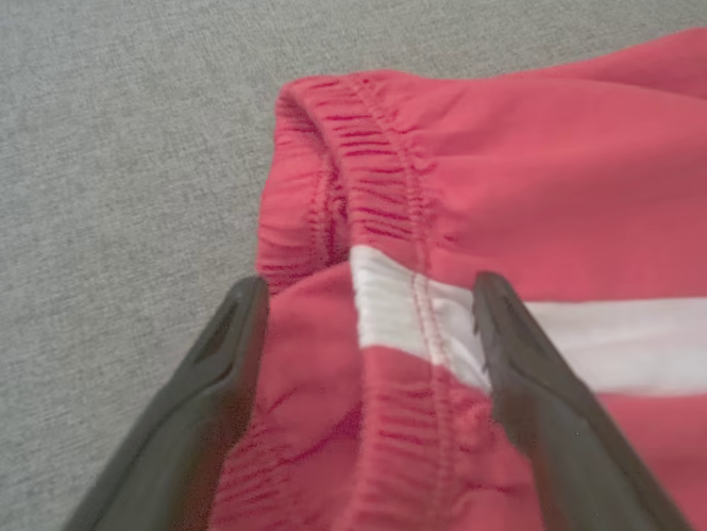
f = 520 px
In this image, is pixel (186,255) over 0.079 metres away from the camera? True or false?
true
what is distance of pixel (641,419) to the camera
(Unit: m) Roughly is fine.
Around 0.10 metres.
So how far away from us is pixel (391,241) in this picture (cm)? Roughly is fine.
I'd estimate 11 centimetres.
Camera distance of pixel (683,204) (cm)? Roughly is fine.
It's roughly 12 centimetres from the lens.
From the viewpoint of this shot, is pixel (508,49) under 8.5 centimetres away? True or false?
false
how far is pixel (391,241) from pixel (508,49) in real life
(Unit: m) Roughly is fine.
About 0.11 metres apart.
